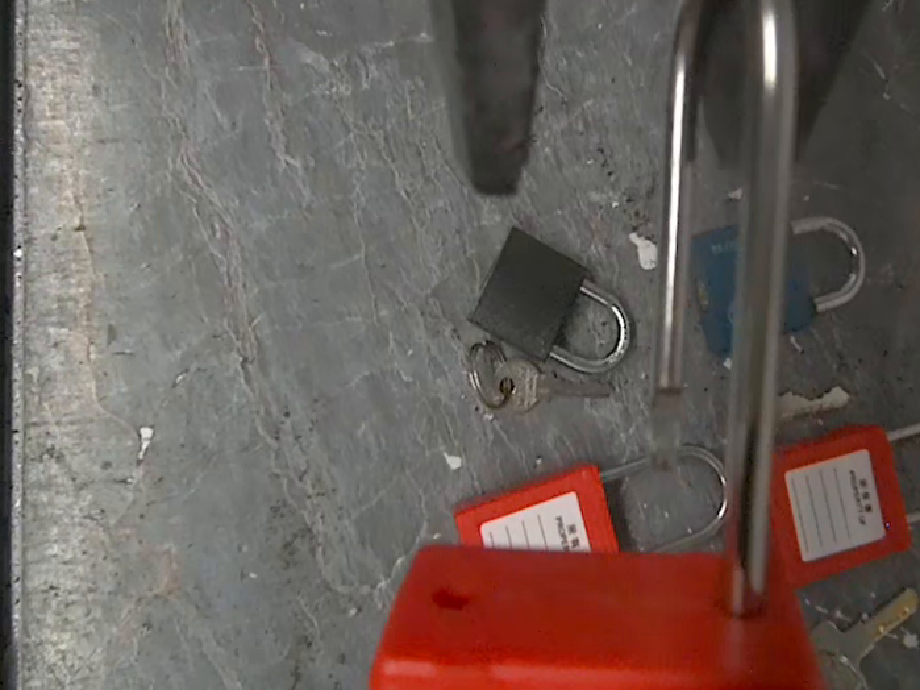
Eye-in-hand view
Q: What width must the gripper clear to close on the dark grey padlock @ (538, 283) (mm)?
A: About 31 mm, judging by the image.
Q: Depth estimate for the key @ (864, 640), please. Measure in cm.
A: The camera is 30.1 cm from the key @ (864, 640).
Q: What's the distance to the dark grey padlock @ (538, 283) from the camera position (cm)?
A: About 28.0 cm from the camera.
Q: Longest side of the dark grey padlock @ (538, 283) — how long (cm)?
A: That's around 5.3 cm.
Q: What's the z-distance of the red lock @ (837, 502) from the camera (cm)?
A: About 28.5 cm from the camera.
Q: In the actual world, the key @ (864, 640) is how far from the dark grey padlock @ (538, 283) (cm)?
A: Around 15.8 cm.
